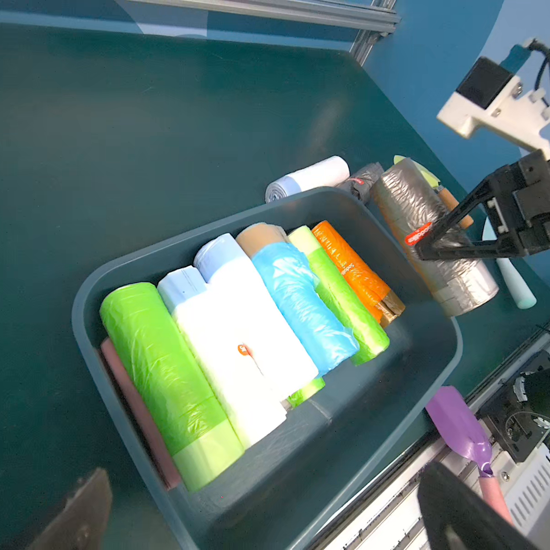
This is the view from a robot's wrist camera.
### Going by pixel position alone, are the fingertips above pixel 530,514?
Yes.

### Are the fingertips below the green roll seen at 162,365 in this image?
Yes.

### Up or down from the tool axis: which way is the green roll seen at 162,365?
Go down.

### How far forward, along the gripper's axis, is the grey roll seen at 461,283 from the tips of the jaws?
I'd say 20.1 centimetres.

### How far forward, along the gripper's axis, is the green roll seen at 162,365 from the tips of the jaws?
I'd say 11.0 centimetres.

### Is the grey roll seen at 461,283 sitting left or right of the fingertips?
Right, I think.

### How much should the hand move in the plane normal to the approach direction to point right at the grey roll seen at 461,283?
It's 18.8 centimetres right and 3.2 centimetres down.

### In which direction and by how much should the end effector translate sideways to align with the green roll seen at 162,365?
6.9 centimetres left, more or less.

